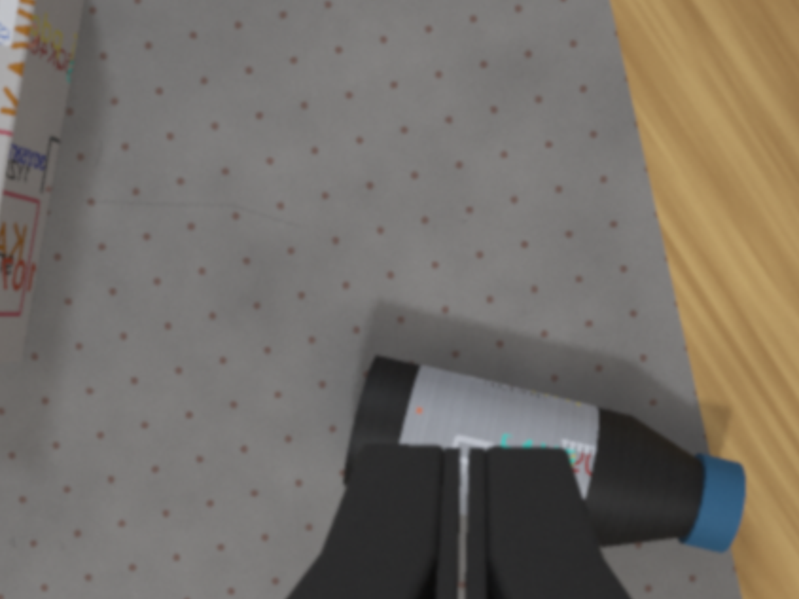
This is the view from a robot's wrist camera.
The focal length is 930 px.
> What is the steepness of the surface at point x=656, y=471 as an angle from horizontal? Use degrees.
approximately 32°
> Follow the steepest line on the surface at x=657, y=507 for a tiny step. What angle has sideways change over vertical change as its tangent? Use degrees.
approximately 68°
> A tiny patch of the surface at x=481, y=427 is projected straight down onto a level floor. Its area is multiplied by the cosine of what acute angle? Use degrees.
approximately 25°
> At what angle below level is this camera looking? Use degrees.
approximately 85°
